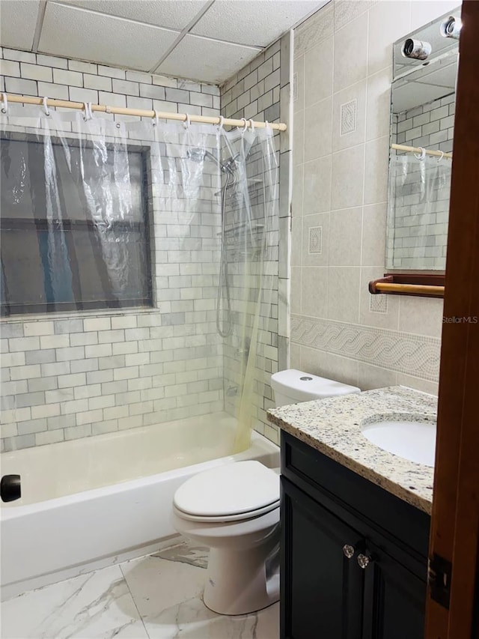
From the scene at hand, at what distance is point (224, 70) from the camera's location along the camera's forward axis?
2.54 metres

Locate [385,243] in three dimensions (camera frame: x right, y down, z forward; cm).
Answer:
(56, -29, 168)

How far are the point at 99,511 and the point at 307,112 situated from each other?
2051mm

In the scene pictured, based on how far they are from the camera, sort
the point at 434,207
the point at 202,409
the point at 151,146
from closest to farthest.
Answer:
1. the point at 434,207
2. the point at 151,146
3. the point at 202,409

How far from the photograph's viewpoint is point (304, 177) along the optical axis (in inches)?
83.5

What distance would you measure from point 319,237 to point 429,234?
63 cm

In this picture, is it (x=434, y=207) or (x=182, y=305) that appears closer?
(x=434, y=207)

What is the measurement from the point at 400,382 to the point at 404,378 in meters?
0.03

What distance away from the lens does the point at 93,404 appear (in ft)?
8.11

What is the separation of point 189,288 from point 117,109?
91 cm

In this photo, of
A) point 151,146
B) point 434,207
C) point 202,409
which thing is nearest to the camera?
point 434,207

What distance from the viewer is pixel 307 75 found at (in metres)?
2.05

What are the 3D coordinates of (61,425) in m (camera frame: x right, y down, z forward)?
(-0.98, 0.59, 2.42)

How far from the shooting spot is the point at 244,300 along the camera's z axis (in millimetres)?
2393

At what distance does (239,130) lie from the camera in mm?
2213

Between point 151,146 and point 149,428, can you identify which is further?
point 149,428

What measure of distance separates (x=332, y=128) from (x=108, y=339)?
5.20 ft

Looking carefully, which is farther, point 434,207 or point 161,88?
point 161,88

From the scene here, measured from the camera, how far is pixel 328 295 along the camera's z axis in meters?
2.01

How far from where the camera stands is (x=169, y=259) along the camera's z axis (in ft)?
7.56

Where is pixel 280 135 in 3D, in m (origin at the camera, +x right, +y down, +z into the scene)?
(0.21, -0.95, 2.25)

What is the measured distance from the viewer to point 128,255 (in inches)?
88.7

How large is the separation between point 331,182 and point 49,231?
53.2 inches
